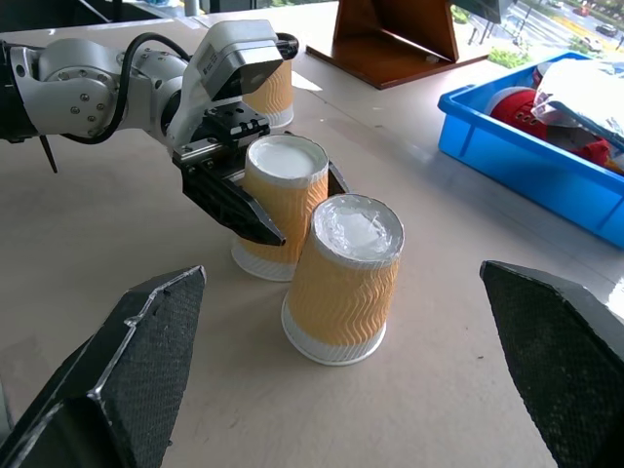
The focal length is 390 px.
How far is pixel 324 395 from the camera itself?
23.0cm

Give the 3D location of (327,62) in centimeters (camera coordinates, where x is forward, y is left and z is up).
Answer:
(60.7, -3.3, 27.2)

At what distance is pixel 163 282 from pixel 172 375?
1.9 centimetres

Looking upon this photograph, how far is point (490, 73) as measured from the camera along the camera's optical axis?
2.109ft

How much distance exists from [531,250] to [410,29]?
480 mm

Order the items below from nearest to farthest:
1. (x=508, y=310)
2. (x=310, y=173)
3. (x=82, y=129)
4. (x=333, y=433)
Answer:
(x=508, y=310) < (x=333, y=433) < (x=310, y=173) < (x=82, y=129)

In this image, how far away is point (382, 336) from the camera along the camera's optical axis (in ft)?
0.841

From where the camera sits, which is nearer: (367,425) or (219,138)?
(367,425)

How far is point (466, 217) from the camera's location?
0.367m

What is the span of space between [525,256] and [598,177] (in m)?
0.100

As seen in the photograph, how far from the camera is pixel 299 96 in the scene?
0.514m

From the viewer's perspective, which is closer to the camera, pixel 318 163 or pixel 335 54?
pixel 318 163

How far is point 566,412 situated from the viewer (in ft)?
0.226

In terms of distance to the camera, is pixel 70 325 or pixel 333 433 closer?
pixel 333 433

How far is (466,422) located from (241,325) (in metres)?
0.151

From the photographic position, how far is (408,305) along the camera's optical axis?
11.13 inches

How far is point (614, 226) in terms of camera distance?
0.353 m

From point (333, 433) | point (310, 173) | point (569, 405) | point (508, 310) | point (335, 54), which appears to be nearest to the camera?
point (569, 405)

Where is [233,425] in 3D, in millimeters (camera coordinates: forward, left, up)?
(214, 40, -107)

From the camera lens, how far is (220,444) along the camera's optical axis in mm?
206

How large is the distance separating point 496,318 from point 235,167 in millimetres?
215

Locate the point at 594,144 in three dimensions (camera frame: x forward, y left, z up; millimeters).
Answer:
(366, -278, 86)

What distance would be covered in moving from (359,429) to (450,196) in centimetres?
25.7
